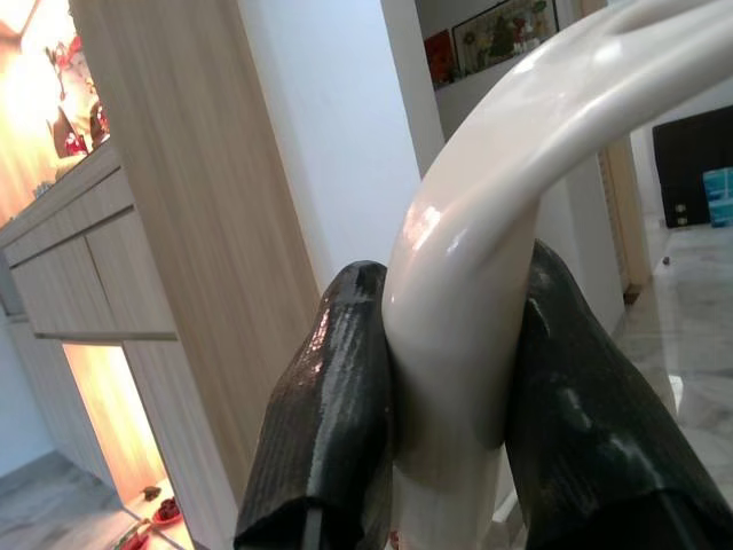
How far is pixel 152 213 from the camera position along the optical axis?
1.03m

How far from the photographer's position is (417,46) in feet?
3.50

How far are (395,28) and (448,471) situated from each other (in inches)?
43.09

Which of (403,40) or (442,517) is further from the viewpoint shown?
(403,40)

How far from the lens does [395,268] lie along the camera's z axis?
0.07 meters

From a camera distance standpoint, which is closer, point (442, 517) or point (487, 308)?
point (487, 308)

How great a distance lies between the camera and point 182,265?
1.07 metres

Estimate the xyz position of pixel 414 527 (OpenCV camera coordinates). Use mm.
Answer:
(9, 48, 85)

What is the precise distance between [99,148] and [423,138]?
73.5 centimetres

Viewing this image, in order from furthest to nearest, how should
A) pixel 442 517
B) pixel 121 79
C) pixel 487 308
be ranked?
1. pixel 121 79
2. pixel 442 517
3. pixel 487 308

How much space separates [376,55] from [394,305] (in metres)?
1.07

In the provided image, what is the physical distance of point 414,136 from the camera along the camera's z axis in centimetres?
103.5

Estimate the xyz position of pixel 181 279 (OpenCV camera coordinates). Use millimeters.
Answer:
(-429, 25, 1066)

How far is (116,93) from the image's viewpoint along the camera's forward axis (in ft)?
3.28

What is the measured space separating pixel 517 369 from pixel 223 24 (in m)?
1.39

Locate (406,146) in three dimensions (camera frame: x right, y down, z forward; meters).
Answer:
(0.086, -0.274, 1.043)

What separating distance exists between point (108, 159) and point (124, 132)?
0.257ft

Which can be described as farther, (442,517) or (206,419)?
(206,419)

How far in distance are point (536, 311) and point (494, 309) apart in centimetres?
1.2

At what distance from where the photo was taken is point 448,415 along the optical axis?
70 mm

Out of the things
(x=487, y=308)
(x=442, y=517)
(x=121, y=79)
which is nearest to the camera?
(x=487, y=308)

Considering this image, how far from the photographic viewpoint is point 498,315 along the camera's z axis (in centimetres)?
6.1

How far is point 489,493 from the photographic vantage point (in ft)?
0.27
